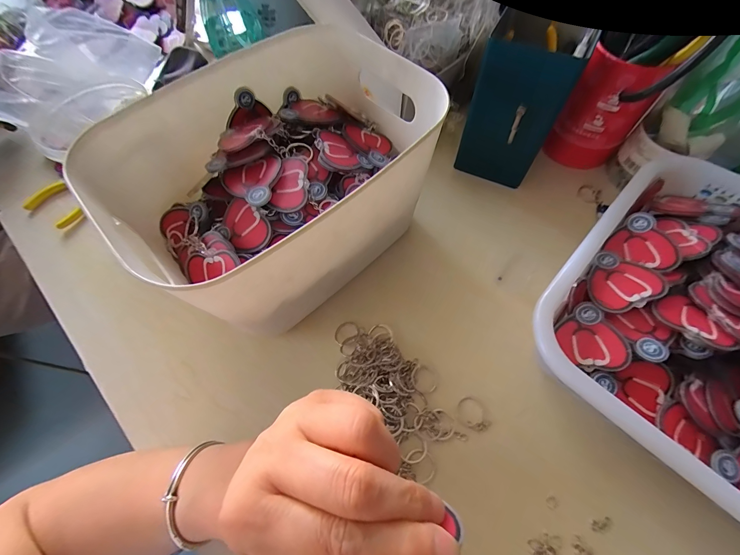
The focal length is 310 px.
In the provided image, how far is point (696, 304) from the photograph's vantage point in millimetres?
238

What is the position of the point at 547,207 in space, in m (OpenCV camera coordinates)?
(0.224, -0.088, 0.395)

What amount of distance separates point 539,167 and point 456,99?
0.14 meters

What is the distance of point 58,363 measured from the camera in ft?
3.15

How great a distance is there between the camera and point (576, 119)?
1.172 ft

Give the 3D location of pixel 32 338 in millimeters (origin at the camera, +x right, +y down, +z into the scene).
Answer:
(-1004, 180, 933)

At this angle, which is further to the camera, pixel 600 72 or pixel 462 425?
pixel 600 72

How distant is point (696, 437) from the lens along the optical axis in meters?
0.22

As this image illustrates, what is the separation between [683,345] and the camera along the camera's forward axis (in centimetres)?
23.2

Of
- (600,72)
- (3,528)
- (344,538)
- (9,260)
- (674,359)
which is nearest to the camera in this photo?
(344,538)

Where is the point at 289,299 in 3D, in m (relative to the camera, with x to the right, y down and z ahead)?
(-0.063, 0.017, 0.245)

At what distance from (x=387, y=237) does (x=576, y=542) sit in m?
0.28

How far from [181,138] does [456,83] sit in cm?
32.3

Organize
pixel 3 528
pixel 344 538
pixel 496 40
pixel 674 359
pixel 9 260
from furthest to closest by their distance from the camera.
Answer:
pixel 9 260, pixel 496 40, pixel 674 359, pixel 3 528, pixel 344 538

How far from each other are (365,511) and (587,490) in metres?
0.24

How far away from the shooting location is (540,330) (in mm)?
230

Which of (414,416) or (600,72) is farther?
(600,72)

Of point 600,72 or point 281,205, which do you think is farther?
point 600,72

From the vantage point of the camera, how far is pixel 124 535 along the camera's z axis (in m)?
0.20

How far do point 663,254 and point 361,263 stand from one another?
25.2 cm

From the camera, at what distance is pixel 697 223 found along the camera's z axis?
271mm

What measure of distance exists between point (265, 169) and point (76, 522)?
272 mm

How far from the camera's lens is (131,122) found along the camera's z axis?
23.9 cm
